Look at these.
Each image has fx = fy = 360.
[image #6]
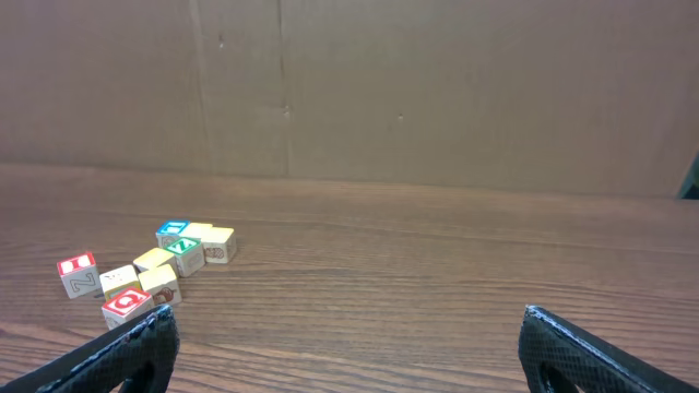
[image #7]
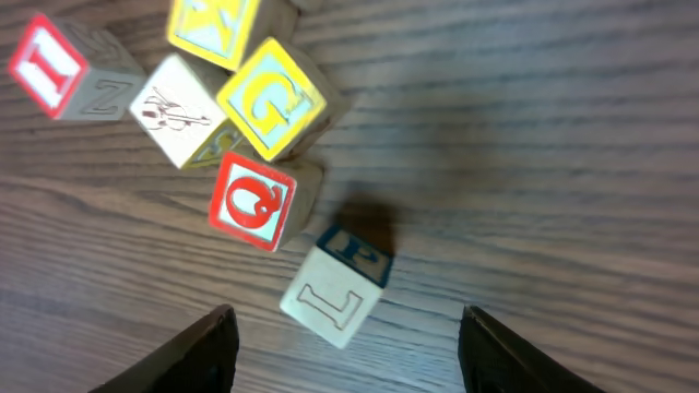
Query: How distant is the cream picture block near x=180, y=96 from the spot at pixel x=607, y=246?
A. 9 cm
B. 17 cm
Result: B
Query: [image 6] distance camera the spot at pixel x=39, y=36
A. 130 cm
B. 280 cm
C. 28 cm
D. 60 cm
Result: D
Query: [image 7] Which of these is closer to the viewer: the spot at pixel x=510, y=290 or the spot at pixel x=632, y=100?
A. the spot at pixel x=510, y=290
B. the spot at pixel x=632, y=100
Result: B
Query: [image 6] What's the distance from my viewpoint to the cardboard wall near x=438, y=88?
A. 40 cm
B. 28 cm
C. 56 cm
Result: C
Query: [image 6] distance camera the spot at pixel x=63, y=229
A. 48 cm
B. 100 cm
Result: A
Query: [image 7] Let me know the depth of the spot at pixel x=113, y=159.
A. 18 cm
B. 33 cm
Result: A
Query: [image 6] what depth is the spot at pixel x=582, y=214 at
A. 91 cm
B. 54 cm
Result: B
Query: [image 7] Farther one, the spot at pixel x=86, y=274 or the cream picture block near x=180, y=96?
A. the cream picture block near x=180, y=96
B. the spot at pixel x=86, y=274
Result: B
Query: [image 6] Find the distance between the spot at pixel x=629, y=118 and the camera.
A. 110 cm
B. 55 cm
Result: B
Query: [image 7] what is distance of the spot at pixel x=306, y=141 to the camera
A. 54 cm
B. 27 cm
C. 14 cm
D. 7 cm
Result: C
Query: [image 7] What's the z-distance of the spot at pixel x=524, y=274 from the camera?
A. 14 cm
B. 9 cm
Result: A
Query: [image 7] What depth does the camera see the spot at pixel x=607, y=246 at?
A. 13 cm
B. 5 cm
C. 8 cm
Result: A
